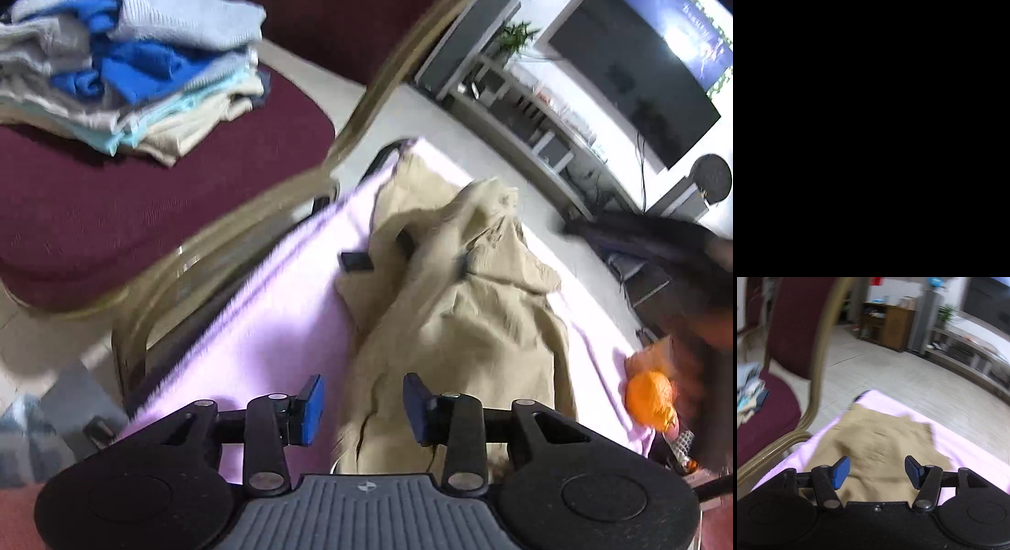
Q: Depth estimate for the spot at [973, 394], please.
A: 152.7 centimetres
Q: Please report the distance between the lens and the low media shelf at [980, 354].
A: 161.6 centimetres
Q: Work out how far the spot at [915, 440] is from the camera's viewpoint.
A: 34.0 centimetres
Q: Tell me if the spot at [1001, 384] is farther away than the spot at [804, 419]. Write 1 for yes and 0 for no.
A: 1
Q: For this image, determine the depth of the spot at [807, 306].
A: 29.9 centimetres
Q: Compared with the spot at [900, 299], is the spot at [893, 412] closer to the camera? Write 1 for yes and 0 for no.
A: 1
